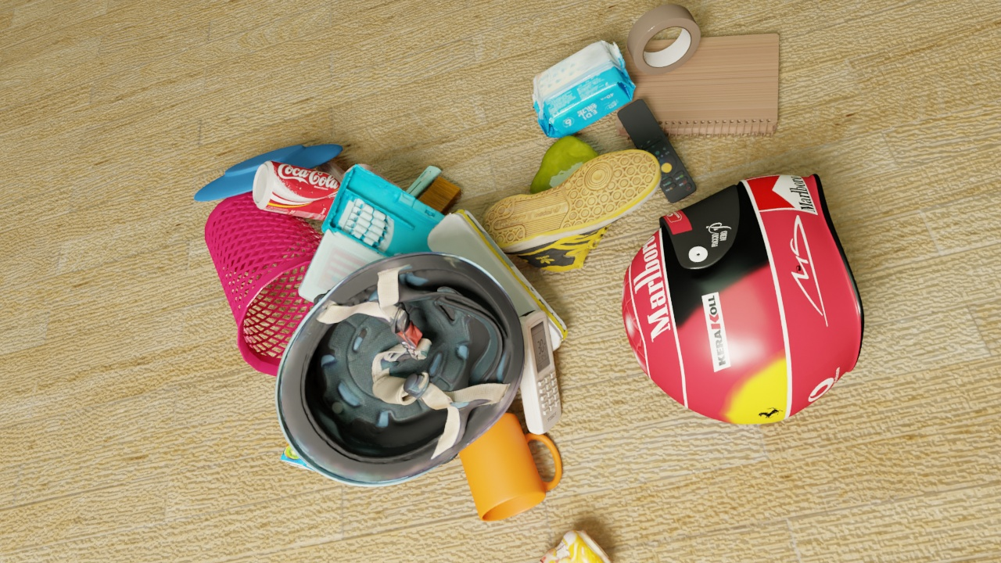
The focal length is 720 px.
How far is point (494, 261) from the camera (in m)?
0.850
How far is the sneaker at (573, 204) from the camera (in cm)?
87.9
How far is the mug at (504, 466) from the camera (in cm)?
81.5
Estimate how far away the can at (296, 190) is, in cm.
94.3
